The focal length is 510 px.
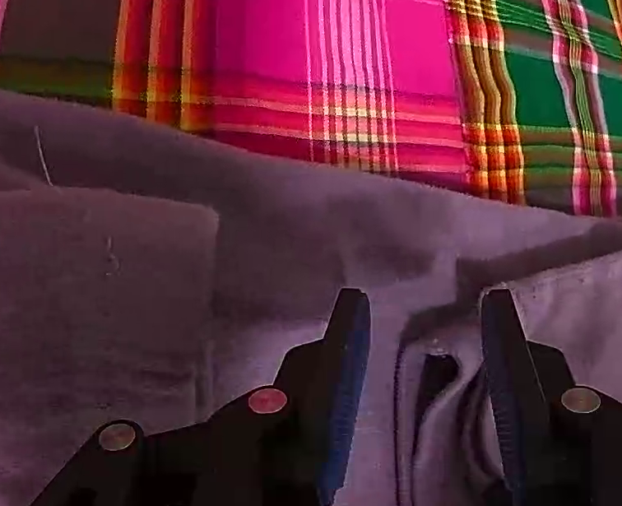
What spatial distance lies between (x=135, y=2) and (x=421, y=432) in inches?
6.24

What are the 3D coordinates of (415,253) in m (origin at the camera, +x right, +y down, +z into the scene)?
(0.033, 0.000, 0.156)

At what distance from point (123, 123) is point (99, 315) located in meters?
0.048

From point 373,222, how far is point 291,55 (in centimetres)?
6.0

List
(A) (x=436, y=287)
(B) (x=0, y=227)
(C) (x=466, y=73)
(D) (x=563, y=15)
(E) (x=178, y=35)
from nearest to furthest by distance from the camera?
(B) (x=0, y=227)
(E) (x=178, y=35)
(A) (x=436, y=287)
(C) (x=466, y=73)
(D) (x=563, y=15)

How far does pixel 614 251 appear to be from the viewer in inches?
7.85

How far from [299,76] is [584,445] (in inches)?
5.22

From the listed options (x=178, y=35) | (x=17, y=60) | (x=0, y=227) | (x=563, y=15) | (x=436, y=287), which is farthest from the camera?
(x=563, y=15)

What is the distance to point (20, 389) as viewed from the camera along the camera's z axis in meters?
0.090

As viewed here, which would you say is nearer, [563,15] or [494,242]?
[494,242]

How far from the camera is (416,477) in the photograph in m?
0.153

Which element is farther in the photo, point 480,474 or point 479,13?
point 479,13

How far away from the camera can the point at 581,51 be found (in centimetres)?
22.2

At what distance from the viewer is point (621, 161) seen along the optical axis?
23.5 cm

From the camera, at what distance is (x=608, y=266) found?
187mm

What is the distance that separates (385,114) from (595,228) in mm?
108

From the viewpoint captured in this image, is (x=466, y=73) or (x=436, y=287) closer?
(x=436, y=287)

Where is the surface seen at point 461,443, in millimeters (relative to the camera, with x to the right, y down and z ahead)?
(48, 66, 159)

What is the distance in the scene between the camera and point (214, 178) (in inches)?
4.95

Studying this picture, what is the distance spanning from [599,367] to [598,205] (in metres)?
0.086

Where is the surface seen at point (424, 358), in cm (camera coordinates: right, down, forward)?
(3.5, 3.4, 15.8)

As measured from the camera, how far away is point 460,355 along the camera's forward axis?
6.19 inches

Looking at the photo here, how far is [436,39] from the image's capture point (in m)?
0.180
